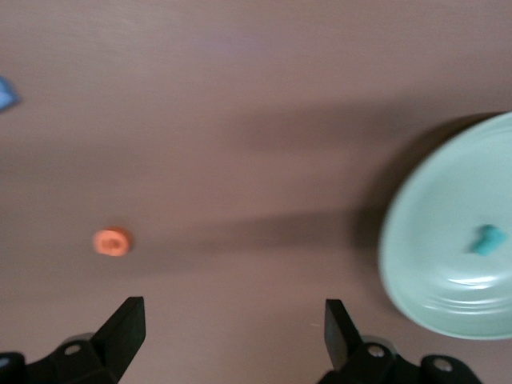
Question: Align with the teal letter: left or right?
Answer: That's right.

Question: What lateral offset separates the green plate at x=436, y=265 from the gripper's fingertips? Report lengths in cm.
Answer: About 16.5cm right, I think.

Question: in gripper-cam coordinates, is the teal letter an up move or a down move?
Answer: Up in the wrist-cam view.

